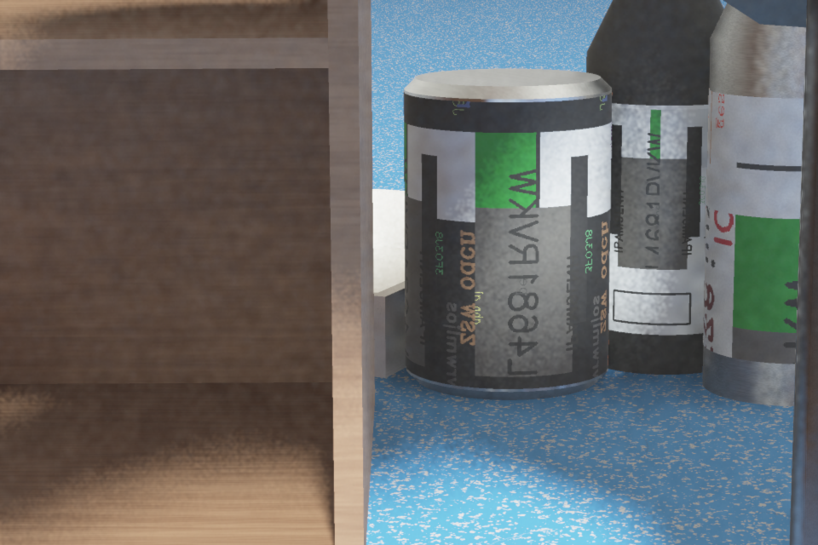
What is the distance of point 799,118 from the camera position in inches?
26.35

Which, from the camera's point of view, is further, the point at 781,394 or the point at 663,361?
the point at 663,361

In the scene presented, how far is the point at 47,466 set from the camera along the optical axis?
59.7cm

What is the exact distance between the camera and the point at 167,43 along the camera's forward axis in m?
0.495

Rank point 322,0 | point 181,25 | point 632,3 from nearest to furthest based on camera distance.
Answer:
point 181,25 → point 322,0 → point 632,3

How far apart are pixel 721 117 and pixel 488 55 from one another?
1412 mm

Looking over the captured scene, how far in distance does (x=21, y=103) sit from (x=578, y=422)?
0.217 m

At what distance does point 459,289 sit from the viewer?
0.692m

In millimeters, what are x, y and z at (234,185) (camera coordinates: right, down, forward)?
(-60, -30, 682)

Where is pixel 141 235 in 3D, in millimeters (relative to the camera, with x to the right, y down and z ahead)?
(-92, -13, 685)

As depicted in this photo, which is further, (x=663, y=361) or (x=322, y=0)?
(x=663, y=361)

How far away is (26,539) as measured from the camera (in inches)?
20.86

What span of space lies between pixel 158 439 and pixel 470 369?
0.407 ft

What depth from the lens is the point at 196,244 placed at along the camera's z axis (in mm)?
686

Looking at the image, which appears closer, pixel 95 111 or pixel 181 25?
pixel 181 25

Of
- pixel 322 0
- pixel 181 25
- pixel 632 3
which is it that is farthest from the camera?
pixel 632 3

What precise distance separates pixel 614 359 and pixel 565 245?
0.069m

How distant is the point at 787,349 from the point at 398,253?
309 mm

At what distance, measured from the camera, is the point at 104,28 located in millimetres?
531

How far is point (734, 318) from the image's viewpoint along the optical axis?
0.692 m

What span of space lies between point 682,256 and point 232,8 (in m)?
0.206

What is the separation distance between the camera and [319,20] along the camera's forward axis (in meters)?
0.555

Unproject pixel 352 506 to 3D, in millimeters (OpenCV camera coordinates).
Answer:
(-15, 61, 517)
